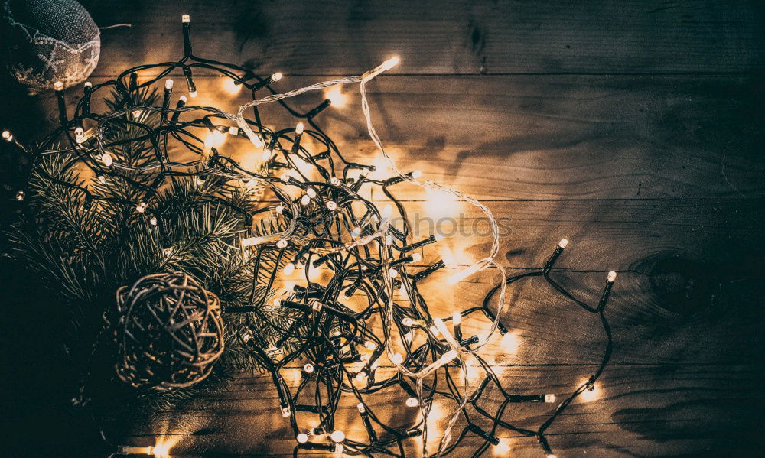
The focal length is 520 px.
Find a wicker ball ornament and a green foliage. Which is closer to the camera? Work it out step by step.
Wicker ball ornament: pixel (166, 332), depth ≈ 28.3 cm
Green foliage: pixel (141, 245), depth ≈ 32.6 cm
Comparison: 28.3 < 32.6
Answer: wicker ball ornament
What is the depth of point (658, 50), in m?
0.44
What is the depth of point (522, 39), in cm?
44.1
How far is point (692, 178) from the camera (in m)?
0.44
